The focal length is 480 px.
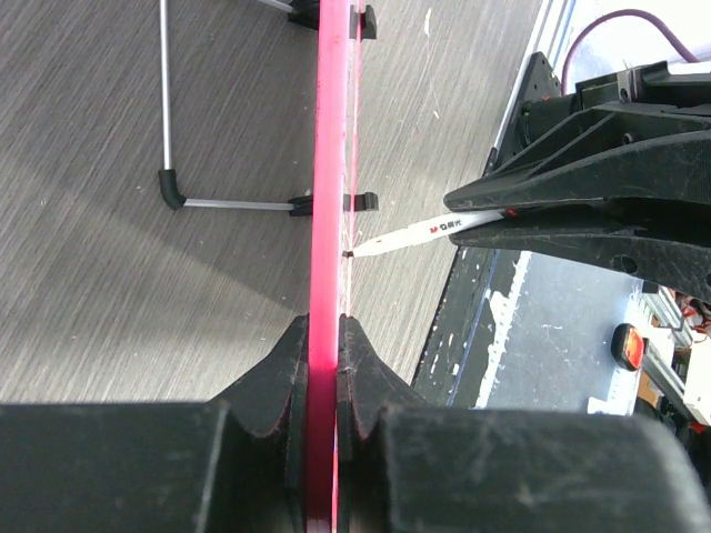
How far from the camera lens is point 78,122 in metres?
0.264

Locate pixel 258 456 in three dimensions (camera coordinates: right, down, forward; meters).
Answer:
(-0.009, 0.018, 0.046)

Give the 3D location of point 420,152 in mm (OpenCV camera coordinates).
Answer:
(62, -110, 469)

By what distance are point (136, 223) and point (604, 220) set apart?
9.94 inches

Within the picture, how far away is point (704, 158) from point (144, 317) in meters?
0.285

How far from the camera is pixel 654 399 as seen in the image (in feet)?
3.407

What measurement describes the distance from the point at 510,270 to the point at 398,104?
0.827 ft

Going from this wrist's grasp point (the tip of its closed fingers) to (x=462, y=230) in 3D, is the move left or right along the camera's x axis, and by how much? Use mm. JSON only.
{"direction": "right", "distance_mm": 63}

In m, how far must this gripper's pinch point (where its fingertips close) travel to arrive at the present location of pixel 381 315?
0.291

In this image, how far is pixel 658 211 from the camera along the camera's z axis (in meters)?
0.194

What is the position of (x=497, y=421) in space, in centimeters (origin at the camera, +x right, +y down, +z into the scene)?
(1.0, 1.1, 3.4)

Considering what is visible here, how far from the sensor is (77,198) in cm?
26.5

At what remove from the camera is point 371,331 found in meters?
0.429

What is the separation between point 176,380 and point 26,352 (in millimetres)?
89

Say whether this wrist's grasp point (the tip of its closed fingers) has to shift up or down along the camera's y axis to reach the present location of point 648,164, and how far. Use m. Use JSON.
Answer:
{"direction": "up", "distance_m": 0.054}

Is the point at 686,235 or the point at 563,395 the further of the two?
the point at 563,395

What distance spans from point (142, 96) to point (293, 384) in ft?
0.868

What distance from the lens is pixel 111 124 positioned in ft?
0.908

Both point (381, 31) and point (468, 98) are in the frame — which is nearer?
point (381, 31)

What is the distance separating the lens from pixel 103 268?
276 mm

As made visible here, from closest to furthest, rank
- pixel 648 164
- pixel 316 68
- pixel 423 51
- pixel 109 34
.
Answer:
pixel 648 164 < pixel 109 34 < pixel 316 68 < pixel 423 51

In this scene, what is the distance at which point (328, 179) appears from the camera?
4.03 inches

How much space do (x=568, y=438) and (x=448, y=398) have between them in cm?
49.5

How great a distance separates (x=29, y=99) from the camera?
0.811 feet

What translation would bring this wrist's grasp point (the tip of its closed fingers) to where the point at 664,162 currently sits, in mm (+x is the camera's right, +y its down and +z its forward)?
(113, -53, 15)

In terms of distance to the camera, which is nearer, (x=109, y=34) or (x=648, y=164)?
(x=648, y=164)

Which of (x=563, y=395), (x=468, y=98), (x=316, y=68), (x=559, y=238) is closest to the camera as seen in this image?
(x=559, y=238)
